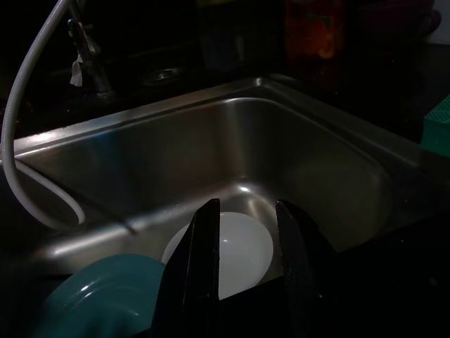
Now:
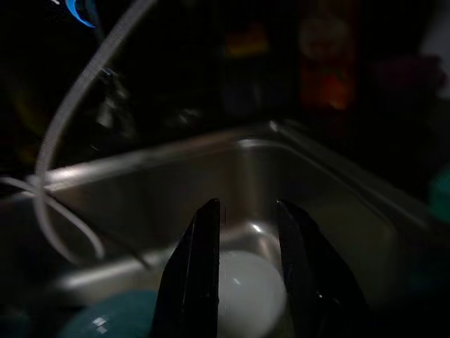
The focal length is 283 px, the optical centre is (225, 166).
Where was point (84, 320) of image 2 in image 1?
[71, 288]
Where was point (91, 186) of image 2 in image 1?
[66, 151]
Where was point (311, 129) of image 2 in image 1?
[298, 80]
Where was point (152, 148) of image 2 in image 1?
[131, 109]
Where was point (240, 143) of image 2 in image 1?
[223, 100]
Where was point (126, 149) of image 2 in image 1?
[102, 110]
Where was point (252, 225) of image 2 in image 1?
[240, 187]
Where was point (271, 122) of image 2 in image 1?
[257, 77]
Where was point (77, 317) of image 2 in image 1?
[63, 284]
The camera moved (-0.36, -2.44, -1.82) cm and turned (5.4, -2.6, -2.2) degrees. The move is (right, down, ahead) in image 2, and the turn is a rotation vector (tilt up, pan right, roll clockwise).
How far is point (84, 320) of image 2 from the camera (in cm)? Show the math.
Same point in image 1: (71, 288)
Lens distortion: small
Corrected for the turn = (71, 288) rotated by (-5.4, 2.6, 2.2) degrees = (76, 312)
Shift in x = 76 - 84 = -8 px, too small to triangulate
Depth by eye ≈ 39.3 cm
